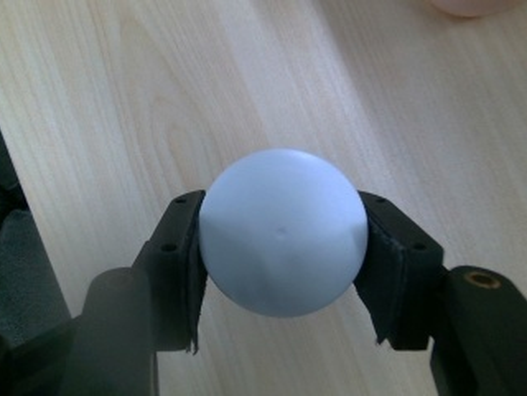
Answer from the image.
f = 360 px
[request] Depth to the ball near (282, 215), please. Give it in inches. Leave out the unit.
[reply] 3.2
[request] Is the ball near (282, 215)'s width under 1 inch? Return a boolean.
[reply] false
